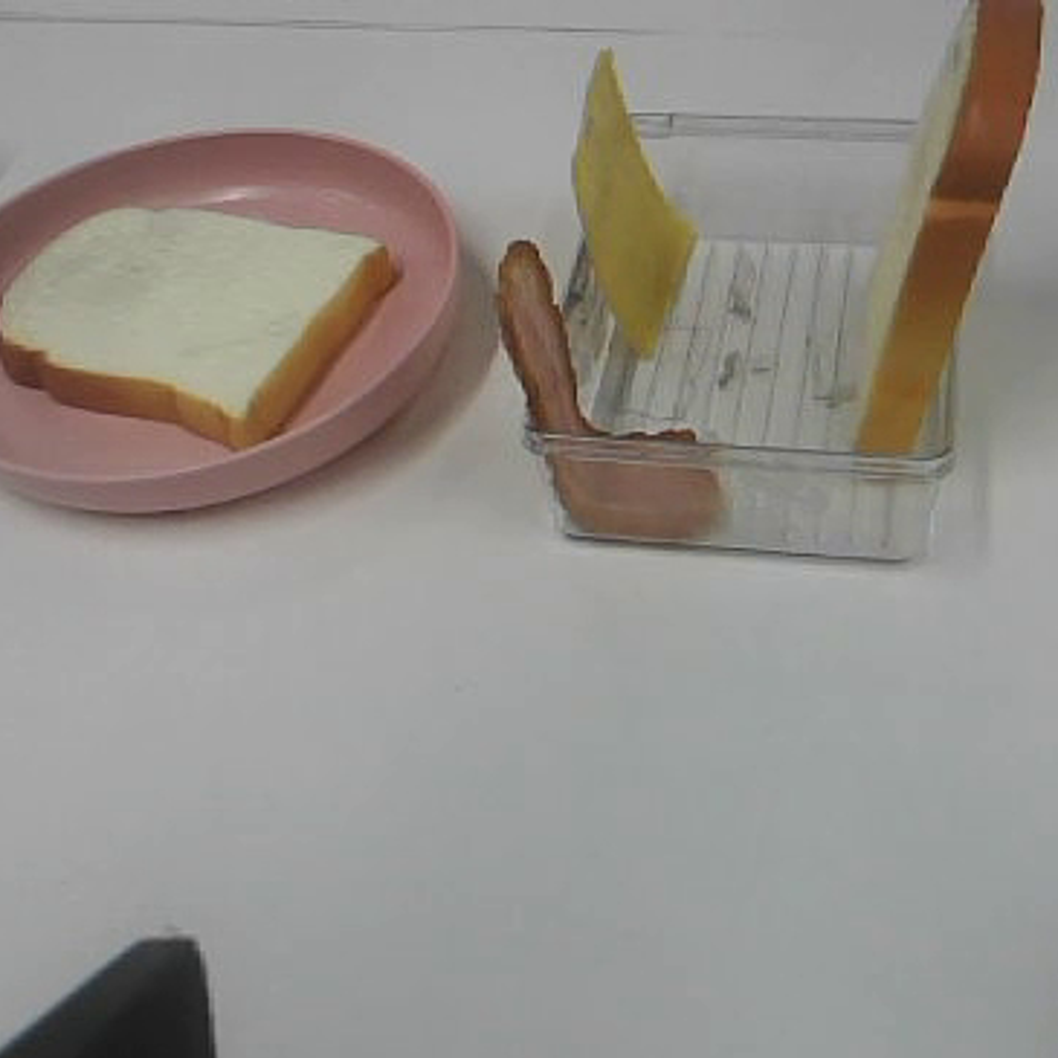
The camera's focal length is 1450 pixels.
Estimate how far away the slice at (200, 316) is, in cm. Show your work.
True size ~ 12.8 cm
Opposite edges: (25, 270), (339, 353)
Size in the image = sqrt((339 - 25)**2 + (353 - 270)**2) = 325 px
Depth = focal length * true size / size in the image = 1450 * 12.8 / 325 = 57.1 cm
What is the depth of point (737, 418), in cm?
51.7
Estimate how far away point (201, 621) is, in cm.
47.1
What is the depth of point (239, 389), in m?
0.51
